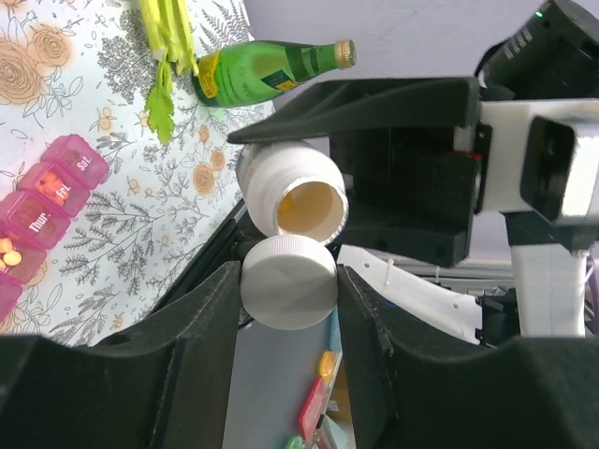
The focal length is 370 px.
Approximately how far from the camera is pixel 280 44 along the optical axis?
0.392 metres

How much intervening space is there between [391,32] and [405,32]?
2.0cm

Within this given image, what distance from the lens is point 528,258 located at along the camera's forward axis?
1.010 feet

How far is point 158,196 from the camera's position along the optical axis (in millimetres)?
384

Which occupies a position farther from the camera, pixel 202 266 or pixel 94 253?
pixel 202 266

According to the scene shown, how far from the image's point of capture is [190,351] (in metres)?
0.077

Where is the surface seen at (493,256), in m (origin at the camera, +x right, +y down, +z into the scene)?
(0.396, 0.057, 0.716)

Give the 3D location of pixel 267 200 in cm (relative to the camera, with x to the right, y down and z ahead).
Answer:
(-1.1, -1.2, 16.8)

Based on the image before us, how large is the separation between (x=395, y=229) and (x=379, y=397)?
0.453 ft

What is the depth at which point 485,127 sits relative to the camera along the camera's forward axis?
185mm

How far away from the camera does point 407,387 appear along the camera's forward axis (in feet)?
0.197

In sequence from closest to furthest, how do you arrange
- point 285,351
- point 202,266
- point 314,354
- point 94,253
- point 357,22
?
point 94,253 → point 202,266 → point 357,22 → point 285,351 → point 314,354

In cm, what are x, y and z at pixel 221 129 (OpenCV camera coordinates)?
(-9.3, -13.0, 48.3)

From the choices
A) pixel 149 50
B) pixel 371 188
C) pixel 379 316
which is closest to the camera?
pixel 379 316

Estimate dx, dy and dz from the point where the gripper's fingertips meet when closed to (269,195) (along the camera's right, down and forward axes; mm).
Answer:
(-9, -33, 18)

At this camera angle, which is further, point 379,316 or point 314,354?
point 314,354

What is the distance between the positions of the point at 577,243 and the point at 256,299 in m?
0.136

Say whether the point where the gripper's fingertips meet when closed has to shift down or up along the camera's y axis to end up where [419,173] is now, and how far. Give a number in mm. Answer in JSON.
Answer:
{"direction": "up", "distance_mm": 49}

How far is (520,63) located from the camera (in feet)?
0.703

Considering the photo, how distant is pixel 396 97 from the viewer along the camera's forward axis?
17.8 centimetres

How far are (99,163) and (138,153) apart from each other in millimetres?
69

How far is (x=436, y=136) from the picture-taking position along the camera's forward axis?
201mm

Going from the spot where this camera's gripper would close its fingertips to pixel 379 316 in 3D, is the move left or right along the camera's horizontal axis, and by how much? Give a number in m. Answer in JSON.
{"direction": "right", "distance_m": 0.023}

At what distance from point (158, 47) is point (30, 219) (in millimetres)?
203

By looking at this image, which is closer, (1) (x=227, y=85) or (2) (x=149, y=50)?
(2) (x=149, y=50)

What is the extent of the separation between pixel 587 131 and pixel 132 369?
169 millimetres

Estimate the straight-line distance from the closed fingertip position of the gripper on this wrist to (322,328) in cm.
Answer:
71.5
